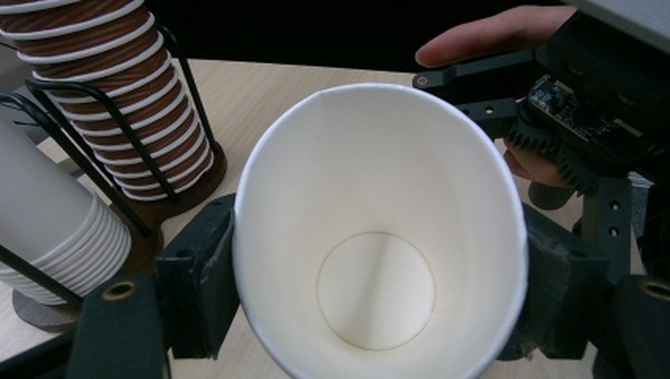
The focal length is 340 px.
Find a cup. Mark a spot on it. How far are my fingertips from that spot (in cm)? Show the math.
Where the fingertips would meet: pixel (364, 212), depth ≈ 11.4 cm
Cup: pixel (380, 237), depth ≈ 12.8 cm
Forward = object depth − fingertip depth = 12.8 − 11.4 = 1.4 cm
Right of the fingertips ≈ 0.7 cm
Down from the fingertips ≈ 1.0 cm
Distance = √(forward² + right² + down²) = √(1.4² + 0.7² + 1.0²) = 1.9 cm
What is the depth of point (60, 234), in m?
0.212
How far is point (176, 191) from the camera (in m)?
0.295
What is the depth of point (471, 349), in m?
0.070
